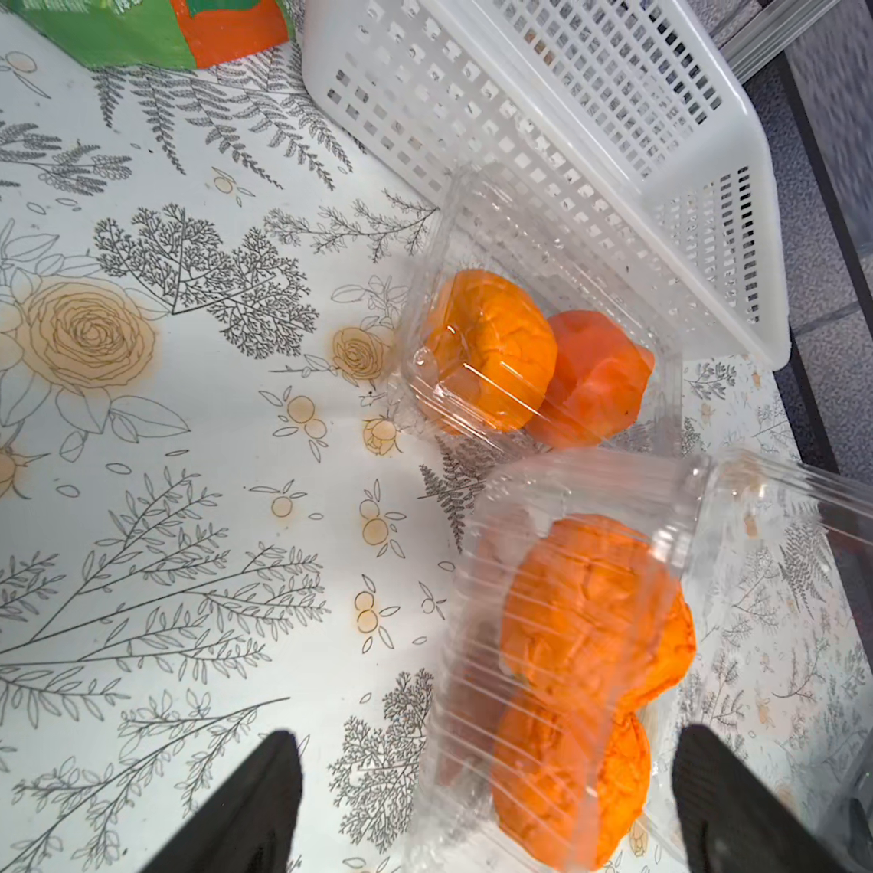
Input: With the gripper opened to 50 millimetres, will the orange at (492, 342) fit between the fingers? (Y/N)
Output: N
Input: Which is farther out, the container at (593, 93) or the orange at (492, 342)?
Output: Probably the container.
